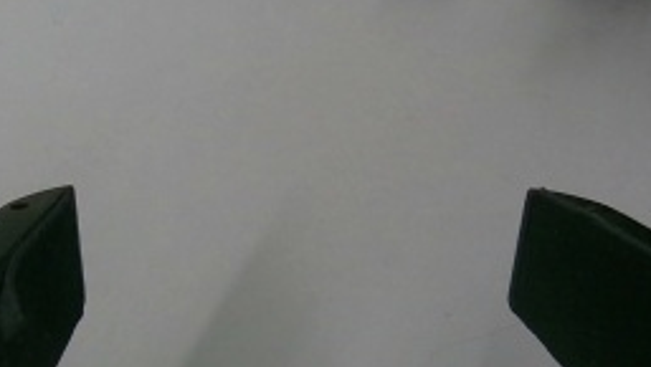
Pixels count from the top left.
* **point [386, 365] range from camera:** 16.2 centimetres
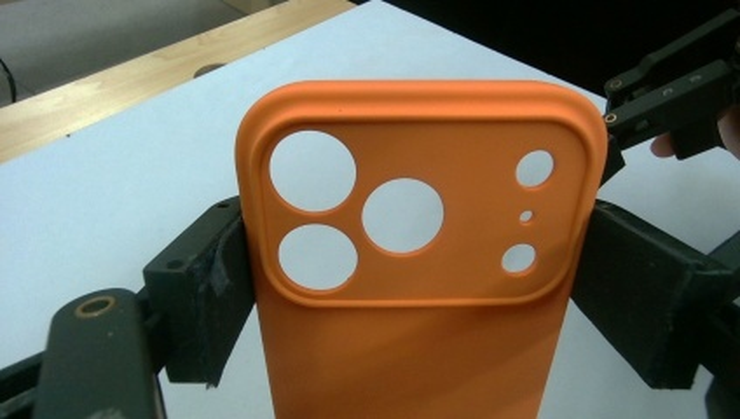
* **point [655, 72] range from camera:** 18.0 centimetres
